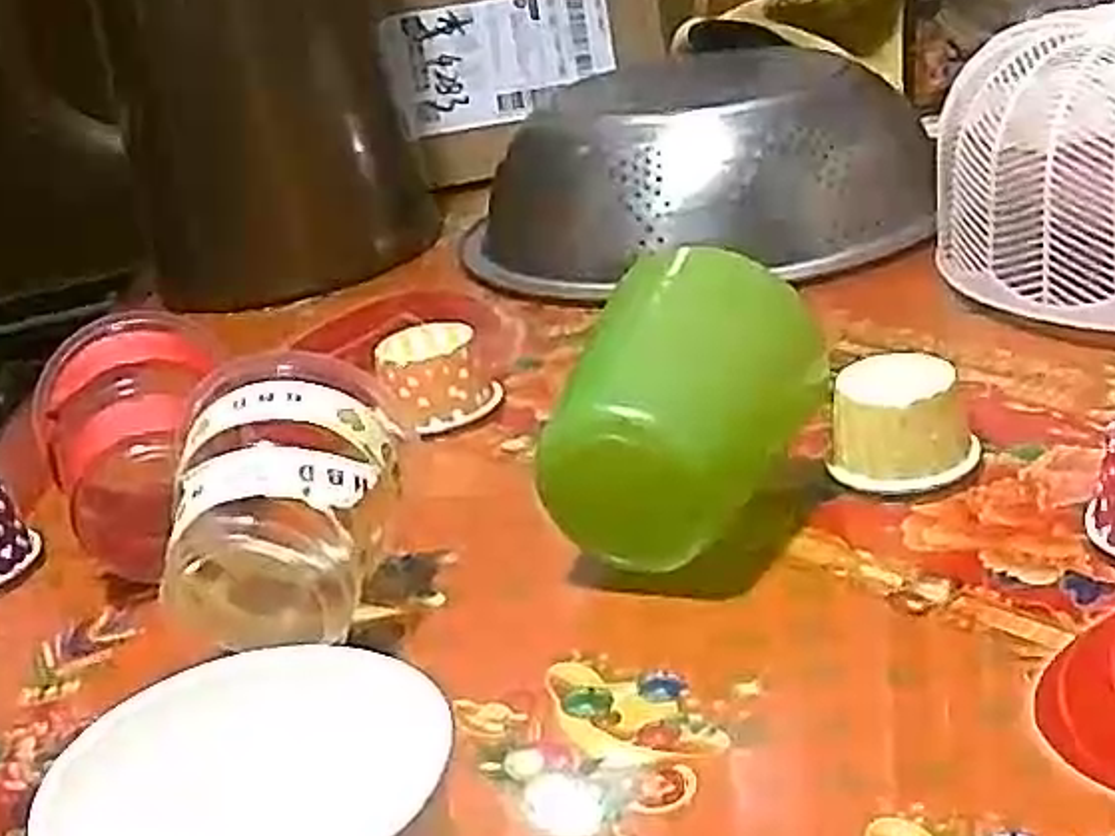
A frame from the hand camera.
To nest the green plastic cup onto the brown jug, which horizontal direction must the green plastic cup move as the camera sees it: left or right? Left
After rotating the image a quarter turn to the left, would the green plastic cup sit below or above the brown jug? Above
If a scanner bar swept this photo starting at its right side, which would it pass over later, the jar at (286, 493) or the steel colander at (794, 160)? The jar
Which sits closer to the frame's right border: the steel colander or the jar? The steel colander
